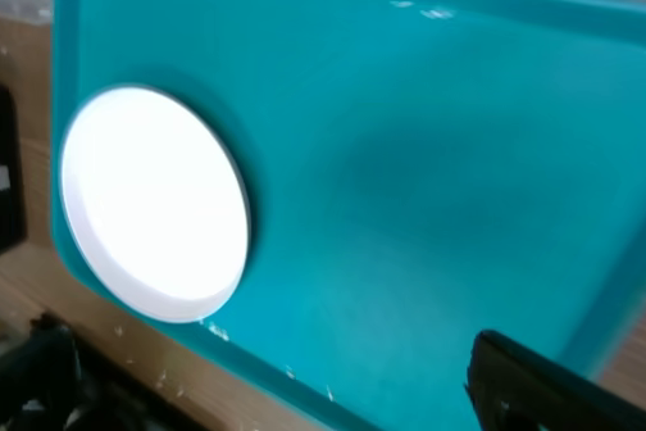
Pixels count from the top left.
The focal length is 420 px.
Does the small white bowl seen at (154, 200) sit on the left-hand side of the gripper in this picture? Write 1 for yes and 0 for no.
1
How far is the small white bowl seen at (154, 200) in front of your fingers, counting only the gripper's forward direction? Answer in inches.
9.1 in
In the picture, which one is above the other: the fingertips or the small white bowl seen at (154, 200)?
the small white bowl seen at (154, 200)
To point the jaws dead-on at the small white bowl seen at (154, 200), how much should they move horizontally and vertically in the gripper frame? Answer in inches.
3.8 in to the left / 2.7 in down
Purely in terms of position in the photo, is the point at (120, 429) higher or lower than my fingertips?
lower
